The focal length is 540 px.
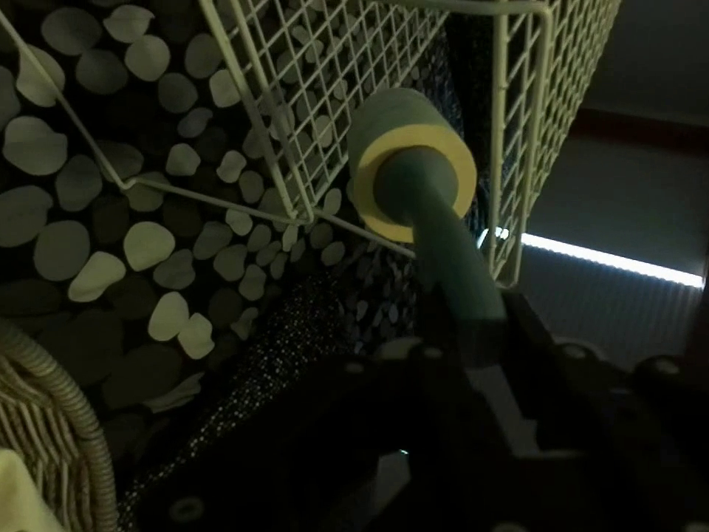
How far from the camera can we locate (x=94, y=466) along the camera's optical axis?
9.43 inches

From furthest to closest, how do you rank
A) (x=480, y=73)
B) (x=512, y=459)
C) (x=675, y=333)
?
(x=675, y=333) → (x=480, y=73) → (x=512, y=459)

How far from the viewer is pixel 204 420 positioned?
638 mm

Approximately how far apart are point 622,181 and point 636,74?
355 millimetres

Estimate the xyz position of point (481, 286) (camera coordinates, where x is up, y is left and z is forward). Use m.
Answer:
(-0.006, -0.038, 0.159)

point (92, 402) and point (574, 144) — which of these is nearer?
point (92, 402)

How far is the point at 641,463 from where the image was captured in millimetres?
82

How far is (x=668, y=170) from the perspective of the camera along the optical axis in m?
1.718

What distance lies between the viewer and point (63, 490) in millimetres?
243

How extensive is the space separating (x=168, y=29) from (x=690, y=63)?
1680 millimetres

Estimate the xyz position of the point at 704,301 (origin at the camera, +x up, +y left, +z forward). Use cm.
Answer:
(-9.7, -94.6, 144.1)

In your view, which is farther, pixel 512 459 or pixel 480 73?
pixel 480 73

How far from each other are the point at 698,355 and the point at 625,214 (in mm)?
488

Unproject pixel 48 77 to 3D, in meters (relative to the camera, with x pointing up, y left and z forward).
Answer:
(0.145, 0.235, 0.424)

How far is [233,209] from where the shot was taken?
0.640m

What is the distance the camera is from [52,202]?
453 millimetres

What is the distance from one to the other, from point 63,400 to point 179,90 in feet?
1.285

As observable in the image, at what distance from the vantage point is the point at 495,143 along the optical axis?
0.312 m

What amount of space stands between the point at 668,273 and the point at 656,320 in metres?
0.162

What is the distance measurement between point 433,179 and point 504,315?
0.086 meters

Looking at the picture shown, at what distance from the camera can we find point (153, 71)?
50.2 centimetres

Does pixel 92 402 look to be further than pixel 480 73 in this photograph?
No

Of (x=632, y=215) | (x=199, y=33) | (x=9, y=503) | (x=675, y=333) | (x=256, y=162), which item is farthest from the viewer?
(x=632, y=215)
